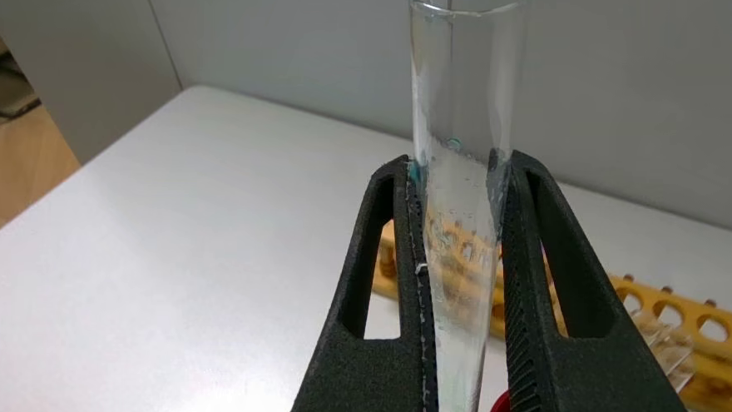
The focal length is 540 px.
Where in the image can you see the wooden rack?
(719,355)

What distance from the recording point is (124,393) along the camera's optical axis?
457mm

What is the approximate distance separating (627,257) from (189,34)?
0.605m

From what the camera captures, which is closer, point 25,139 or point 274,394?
point 274,394

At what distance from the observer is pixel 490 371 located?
443mm

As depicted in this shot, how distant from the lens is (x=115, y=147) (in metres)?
0.696

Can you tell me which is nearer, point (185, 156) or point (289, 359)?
point (289, 359)

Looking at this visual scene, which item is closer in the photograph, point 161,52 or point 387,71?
point 387,71

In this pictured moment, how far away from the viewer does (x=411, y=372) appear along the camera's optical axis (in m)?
0.085

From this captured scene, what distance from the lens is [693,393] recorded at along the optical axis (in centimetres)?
40.1

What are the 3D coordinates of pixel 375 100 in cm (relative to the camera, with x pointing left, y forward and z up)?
(-1.3, 65.8, 12.9)

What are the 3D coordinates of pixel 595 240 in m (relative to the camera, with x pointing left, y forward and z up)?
(-0.234, 0.532, -0.036)

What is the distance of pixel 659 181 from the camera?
53.6cm

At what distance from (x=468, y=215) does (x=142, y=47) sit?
79.5cm

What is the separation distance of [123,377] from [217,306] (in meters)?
0.093

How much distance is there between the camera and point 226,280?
1.763ft

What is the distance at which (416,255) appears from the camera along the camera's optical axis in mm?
109

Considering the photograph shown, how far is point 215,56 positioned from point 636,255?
574 mm
